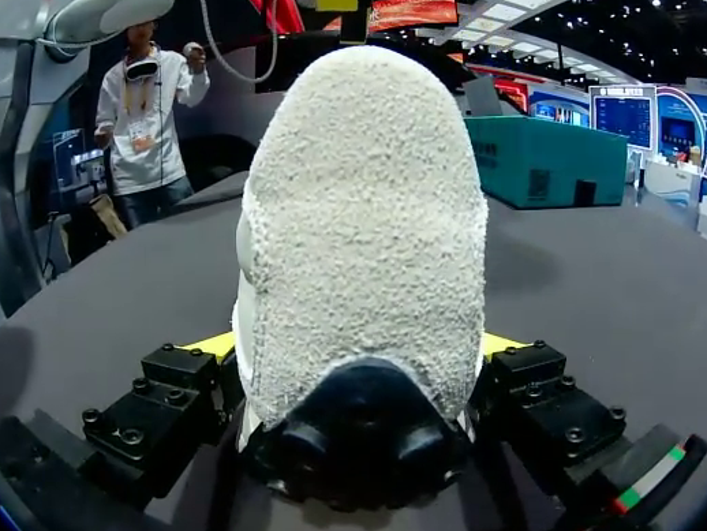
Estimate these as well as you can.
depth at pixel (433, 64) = 81.8 inches
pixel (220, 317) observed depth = 7.2 inches
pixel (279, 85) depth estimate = 85.6 inches
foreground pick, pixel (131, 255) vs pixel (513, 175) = pixel (131, 255)
